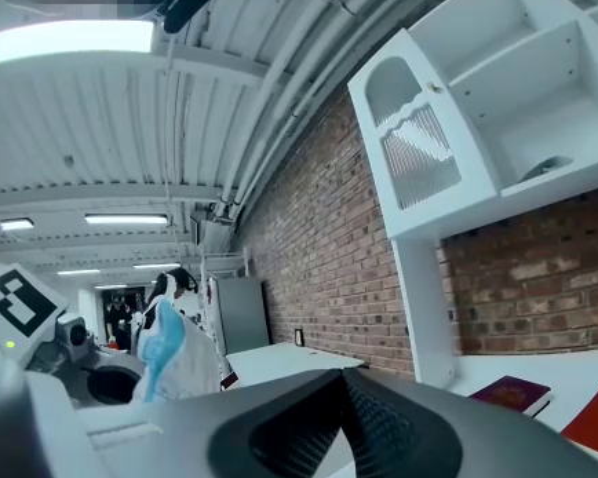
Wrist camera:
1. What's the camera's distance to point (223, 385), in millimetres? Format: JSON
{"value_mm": 1388}
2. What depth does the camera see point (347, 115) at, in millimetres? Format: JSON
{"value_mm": 1211}
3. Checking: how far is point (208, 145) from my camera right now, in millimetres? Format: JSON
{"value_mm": 2265}
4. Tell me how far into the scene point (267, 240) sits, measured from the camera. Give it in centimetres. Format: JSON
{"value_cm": 239.4}
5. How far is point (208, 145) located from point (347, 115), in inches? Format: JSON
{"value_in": 66.9}
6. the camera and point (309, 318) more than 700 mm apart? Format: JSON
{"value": true}
